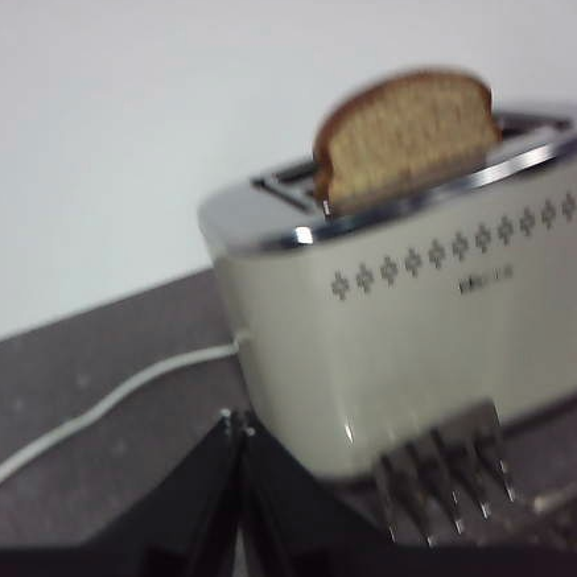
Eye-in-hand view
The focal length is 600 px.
Let me know whether the bread located at x=417, y=124 exceeds 36 millimeters in width. Reply YES or NO.
YES.
The bread located at x=417, y=124 — how long is it, in mm?
Roughly 99 millimeters.
Distance of the bread located at x=417, y=124 from the lens, in mm?
About 312 millimeters.
Estimate the distance from the camera to the toaster located at x=479, y=284. (Unit: mm)
Roughly 321 millimeters.
What distance separates the toaster located at x=479, y=284 from the bread located at x=417, y=124, in mm?
~90 millimeters
